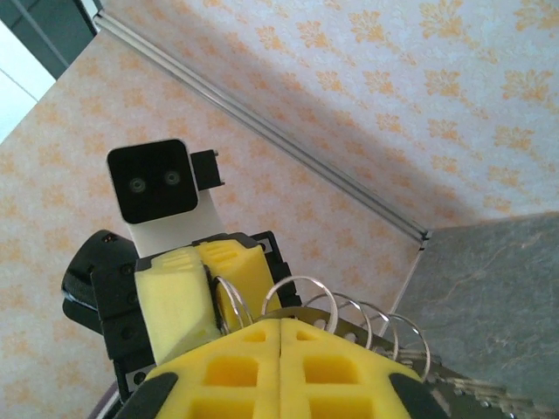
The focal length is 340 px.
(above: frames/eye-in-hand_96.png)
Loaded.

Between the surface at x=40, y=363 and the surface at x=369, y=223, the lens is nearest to the surface at x=40, y=363.
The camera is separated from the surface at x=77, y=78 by 781mm.
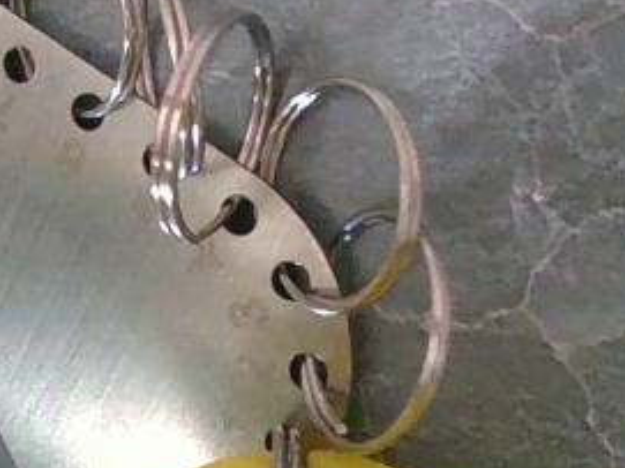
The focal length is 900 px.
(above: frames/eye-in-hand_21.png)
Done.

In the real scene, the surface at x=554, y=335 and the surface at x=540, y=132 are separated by 20mm, point to point.
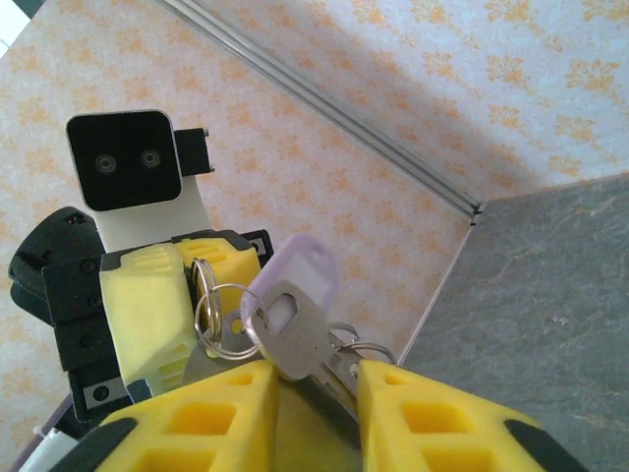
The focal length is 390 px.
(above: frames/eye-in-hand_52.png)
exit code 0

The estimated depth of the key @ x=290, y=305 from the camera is 96mm.
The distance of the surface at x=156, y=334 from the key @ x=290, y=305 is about 40mm.
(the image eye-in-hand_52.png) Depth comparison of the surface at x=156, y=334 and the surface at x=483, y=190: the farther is the surface at x=483, y=190.
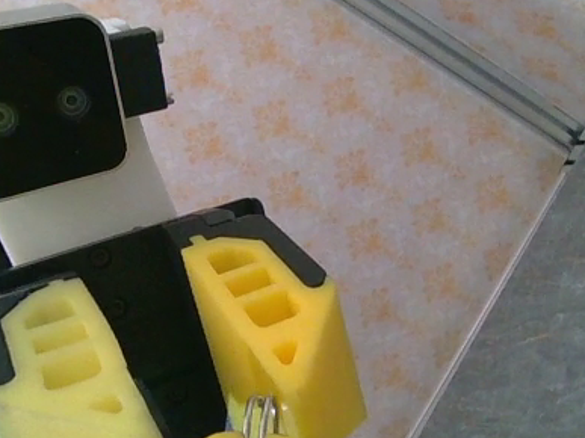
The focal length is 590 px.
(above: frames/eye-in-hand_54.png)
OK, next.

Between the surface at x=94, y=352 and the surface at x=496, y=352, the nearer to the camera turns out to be the surface at x=94, y=352.
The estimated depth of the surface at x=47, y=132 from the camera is 152mm.
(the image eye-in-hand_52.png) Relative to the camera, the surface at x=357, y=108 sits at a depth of 779mm.
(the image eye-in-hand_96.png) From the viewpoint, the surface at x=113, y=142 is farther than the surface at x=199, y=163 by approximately 582mm.
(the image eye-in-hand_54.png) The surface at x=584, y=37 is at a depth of 617mm.
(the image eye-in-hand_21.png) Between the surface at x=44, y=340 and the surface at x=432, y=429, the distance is 45mm.
